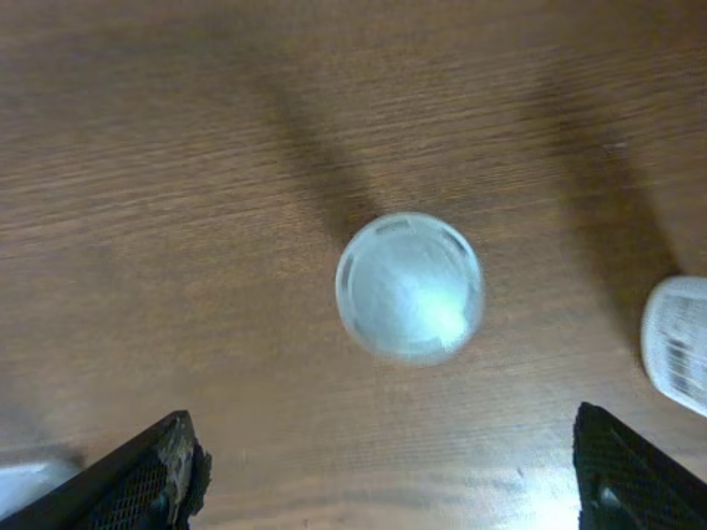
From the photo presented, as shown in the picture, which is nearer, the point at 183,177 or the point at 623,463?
the point at 623,463

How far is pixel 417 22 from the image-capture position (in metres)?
0.242

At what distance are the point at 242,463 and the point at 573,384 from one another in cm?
17.9

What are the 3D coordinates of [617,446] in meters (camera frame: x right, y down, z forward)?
(0.044, 0.030, 0.077)

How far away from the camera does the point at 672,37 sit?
239 mm

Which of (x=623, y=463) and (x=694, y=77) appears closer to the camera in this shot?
(x=623, y=463)

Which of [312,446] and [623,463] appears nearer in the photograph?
[623,463]

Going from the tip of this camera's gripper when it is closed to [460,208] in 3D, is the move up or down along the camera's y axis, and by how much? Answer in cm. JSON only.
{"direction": "up", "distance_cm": 6.4}

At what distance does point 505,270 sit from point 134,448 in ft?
0.675

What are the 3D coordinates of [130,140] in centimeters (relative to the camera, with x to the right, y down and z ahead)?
(-11.5, -6.4, 24.8)

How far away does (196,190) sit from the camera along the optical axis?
0.814 feet

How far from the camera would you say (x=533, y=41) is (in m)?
0.241

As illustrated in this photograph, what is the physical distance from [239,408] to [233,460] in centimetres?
2.8

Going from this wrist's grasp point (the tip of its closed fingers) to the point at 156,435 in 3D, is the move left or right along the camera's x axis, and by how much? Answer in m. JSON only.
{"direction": "left", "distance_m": 0.035}

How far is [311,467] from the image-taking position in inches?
9.93

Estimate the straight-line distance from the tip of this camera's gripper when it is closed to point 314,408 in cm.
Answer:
16.3

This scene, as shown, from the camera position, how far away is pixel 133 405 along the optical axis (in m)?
0.253

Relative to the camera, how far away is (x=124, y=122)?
248 millimetres

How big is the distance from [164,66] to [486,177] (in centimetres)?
17.5

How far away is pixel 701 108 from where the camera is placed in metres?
0.240

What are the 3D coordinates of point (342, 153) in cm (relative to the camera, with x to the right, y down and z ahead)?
(-0.5, -5.7, 24.5)

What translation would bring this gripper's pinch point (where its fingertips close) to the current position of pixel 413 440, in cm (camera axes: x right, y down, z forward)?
(2.9, 5.8, 15.5)

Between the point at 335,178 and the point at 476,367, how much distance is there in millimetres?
122

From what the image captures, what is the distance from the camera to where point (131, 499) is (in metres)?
0.072

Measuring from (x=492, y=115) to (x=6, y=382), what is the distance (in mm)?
289
